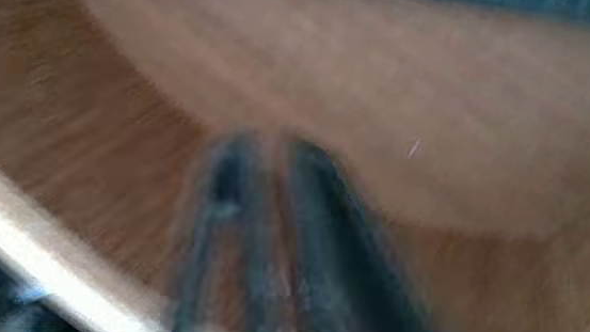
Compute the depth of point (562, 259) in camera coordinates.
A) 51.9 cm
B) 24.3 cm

B

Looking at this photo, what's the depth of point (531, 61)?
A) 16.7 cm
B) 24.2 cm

B

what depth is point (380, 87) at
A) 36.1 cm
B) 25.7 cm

B

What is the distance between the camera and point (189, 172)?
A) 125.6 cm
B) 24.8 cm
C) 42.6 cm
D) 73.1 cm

B

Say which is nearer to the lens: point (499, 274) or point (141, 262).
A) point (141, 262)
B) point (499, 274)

A

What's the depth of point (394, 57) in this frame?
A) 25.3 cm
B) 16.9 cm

A

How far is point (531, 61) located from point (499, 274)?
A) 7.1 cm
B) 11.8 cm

A

